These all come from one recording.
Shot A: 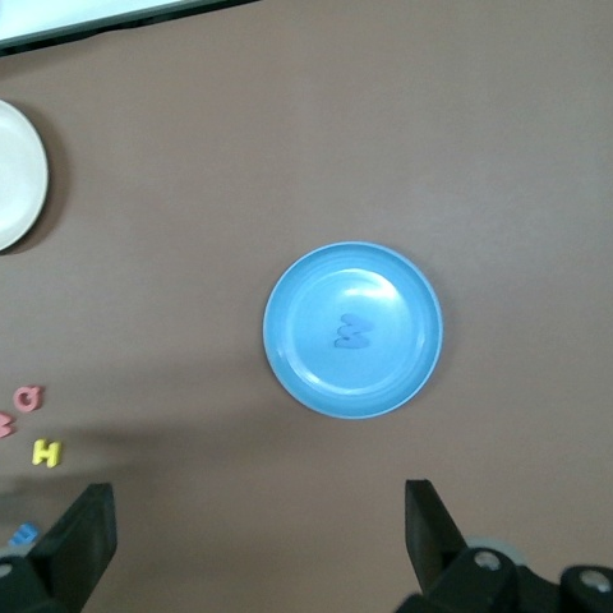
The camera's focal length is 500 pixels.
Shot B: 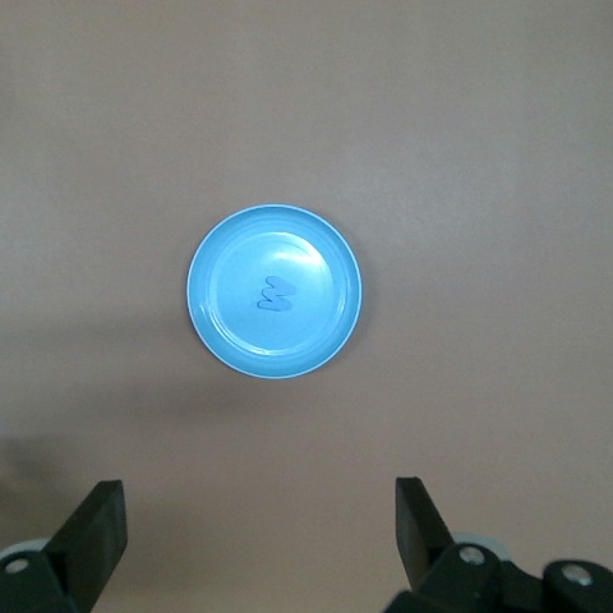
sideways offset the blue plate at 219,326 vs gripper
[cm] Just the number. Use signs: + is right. -7.3
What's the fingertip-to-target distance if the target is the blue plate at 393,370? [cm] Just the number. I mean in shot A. 41.6
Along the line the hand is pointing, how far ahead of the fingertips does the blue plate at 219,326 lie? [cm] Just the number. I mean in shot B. 41.5
